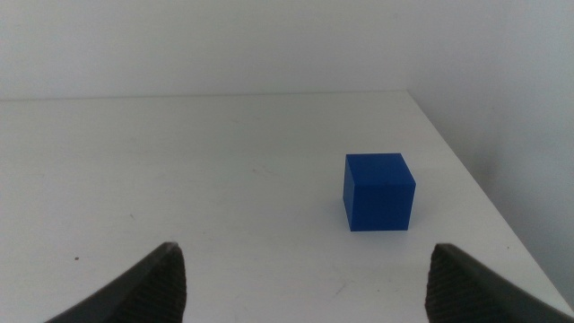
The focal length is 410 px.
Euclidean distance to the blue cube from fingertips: 23 cm.
